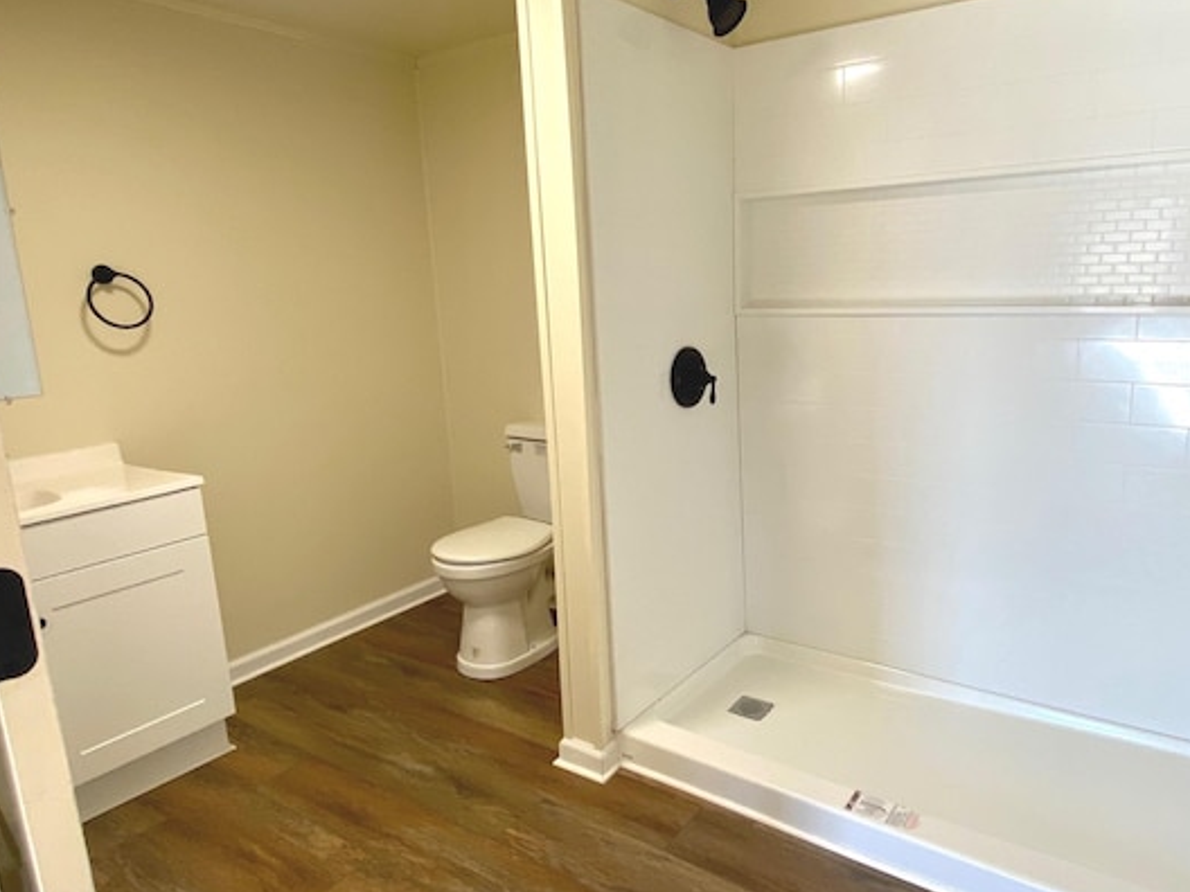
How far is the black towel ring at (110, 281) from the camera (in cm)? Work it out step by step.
Endpoints: (83, 298), (154, 298)
True size ≈ 21.0 cm
Size in pixels = 154 - 83 = 71 px
Focal length ≈ 810 px
Depth = focal length × true size / size in pixels = 810 × 21.0 / 71 = 239.6 cm
